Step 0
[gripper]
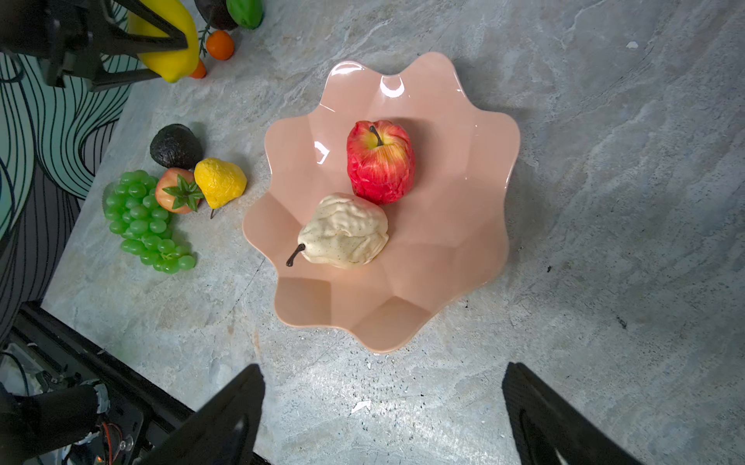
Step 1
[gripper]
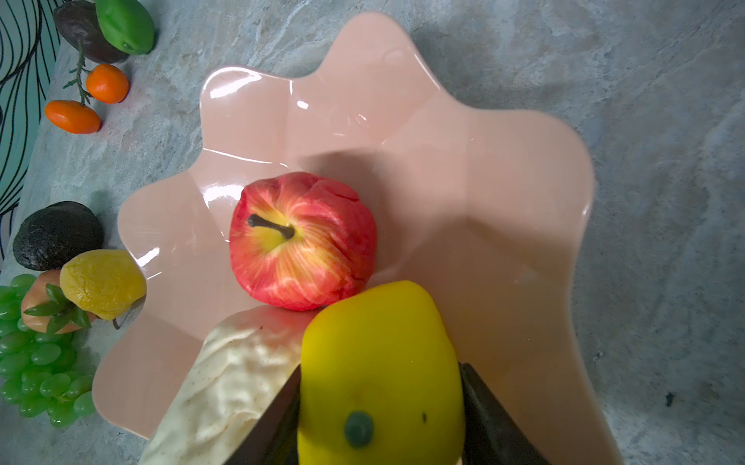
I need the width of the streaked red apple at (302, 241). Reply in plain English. roughly 6.6 cm
